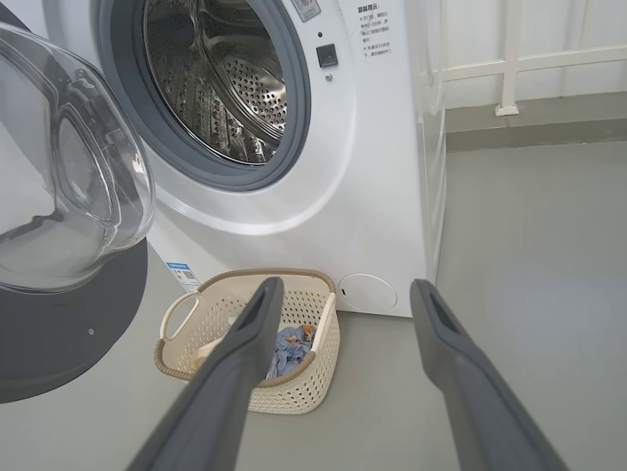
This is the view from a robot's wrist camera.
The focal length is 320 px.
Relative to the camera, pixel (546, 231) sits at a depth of 0.651 m.
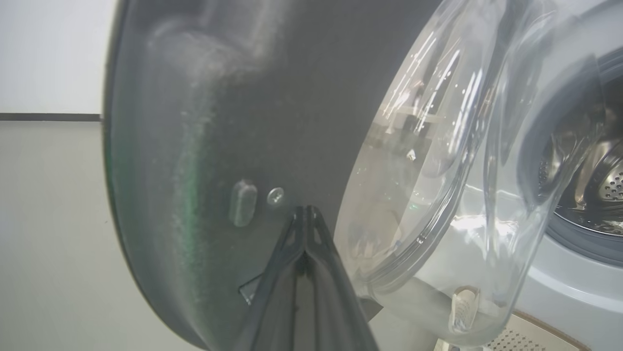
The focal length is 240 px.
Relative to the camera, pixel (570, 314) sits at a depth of 0.386 m.
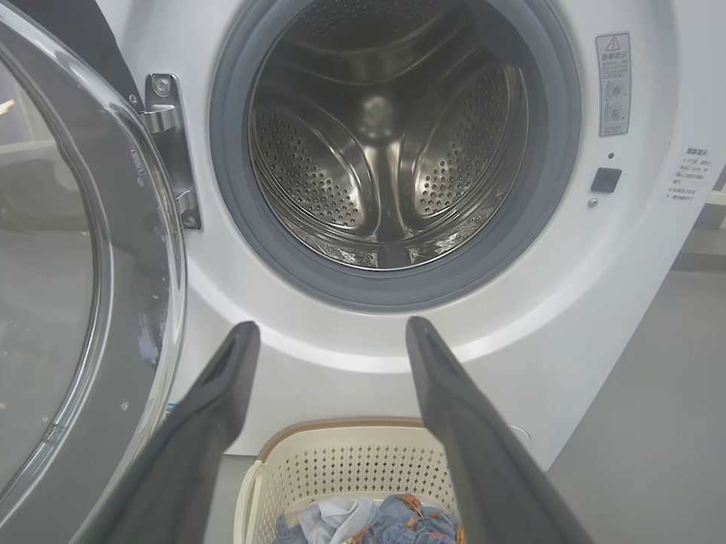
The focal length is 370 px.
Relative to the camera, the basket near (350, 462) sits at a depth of 0.496 m.
